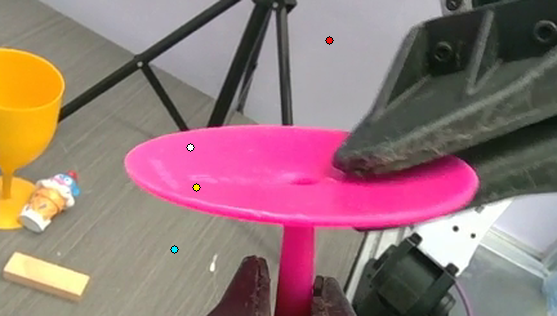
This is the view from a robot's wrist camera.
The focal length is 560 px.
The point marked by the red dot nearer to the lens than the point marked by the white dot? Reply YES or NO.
NO

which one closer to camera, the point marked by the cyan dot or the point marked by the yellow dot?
The point marked by the yellow dot is closer to the camera.

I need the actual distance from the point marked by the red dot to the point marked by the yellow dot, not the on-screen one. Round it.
Close to 74 centimeters.

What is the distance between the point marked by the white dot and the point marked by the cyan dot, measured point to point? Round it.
The distance is about 53 centimeters.

